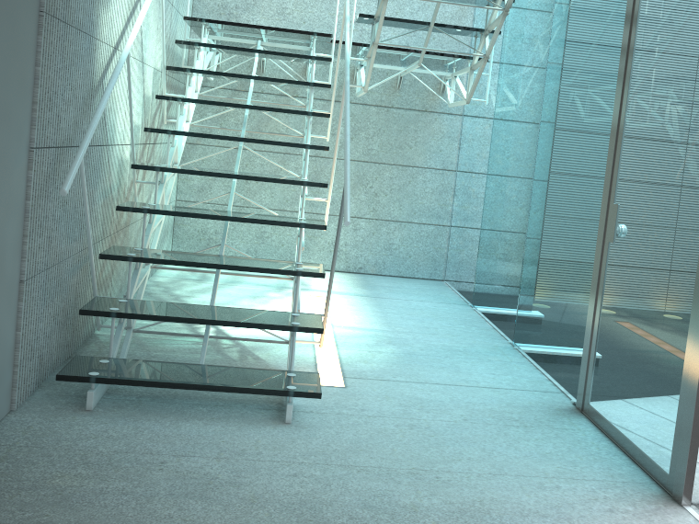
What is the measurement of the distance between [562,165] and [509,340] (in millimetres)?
1040

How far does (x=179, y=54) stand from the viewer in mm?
5197

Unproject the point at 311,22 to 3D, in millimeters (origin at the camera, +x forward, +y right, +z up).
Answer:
(5613, -267, 1672)

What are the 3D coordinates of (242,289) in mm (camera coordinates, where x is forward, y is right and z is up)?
(4890, -635, -159)

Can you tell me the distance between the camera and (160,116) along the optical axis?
4705 mm

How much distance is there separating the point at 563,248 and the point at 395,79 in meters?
2.63

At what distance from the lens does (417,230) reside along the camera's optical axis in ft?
19.3

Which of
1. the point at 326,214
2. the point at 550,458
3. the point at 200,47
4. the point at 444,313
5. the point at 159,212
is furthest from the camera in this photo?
the point at 444,313

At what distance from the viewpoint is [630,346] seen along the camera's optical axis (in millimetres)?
2739

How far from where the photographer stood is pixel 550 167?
3730 mm

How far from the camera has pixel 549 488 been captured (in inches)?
93.0

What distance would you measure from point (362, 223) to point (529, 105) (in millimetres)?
1974

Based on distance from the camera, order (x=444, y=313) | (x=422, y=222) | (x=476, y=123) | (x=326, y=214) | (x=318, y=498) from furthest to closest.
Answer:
(x=422, y=222), (x=476, y=123), (x=444, y=313), (x=326, y=214), (x=318, y=498)

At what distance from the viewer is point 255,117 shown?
5685 millimetres

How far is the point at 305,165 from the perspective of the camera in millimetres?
3763

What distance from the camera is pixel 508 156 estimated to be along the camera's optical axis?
447 centimetres

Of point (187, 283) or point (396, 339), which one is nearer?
point (396, 339)

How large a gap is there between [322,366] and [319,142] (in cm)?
267

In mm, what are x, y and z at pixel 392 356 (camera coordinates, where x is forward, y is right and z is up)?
(3672, 192, -420)

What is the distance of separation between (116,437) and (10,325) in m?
0.46

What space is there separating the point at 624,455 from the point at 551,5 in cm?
225

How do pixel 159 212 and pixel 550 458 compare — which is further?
pixel 159 212
